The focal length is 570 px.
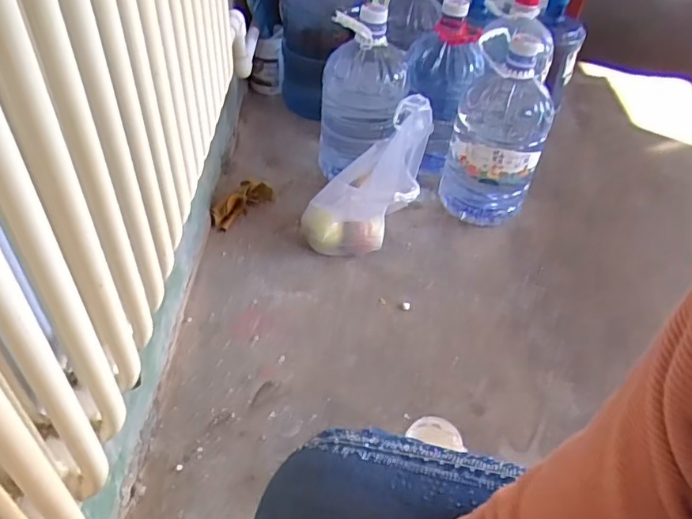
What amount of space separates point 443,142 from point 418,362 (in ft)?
2.112

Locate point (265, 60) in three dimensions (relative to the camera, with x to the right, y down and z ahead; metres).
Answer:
(-0.242, -0.596, 1.703)

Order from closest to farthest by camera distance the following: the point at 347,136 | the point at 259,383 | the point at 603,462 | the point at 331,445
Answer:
the point at 603,462, the point at 331,445, the point at 259,383, the point at 347,136

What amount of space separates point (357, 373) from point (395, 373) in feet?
0.221

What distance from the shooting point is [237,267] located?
121.7cm

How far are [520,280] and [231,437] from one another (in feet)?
2.232

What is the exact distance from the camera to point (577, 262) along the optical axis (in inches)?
51.49

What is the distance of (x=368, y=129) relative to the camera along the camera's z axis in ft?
4.379

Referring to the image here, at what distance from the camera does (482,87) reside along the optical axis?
47.17 inches

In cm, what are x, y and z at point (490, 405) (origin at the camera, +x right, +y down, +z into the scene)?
(25.5, 25.7, 100.2)

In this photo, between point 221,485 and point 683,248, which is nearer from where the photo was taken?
point 221,485

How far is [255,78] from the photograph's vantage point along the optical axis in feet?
5.660

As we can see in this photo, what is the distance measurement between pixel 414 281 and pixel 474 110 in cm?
38.2

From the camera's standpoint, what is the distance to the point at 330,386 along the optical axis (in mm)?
1015

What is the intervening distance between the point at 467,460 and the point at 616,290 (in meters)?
0.951

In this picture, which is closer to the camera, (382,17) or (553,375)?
(553,375)

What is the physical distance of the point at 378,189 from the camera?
3.591ft

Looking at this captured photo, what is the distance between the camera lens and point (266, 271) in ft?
3.934

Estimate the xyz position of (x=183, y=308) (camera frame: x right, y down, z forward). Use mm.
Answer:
(-311, 94, 1085)

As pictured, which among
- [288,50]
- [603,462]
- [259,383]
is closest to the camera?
[603,462]

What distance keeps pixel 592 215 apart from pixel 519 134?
1.468ft

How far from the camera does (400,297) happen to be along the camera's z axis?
116.8cm

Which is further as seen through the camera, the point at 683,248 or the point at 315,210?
the point at 683,248
